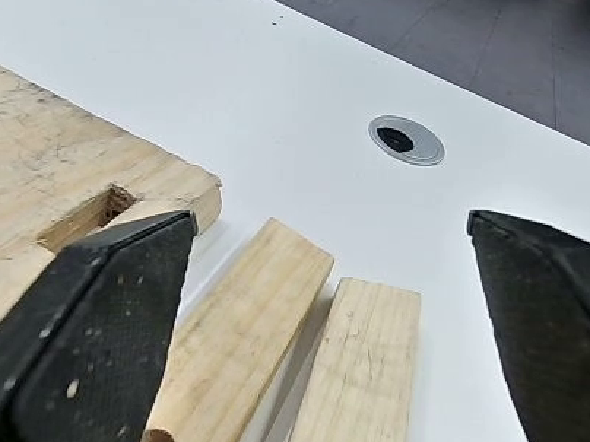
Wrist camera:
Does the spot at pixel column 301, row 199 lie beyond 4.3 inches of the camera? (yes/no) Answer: Yes.
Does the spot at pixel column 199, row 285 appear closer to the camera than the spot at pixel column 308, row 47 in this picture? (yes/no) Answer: Yes.
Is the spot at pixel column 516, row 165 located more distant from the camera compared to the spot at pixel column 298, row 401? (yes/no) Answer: Yes.
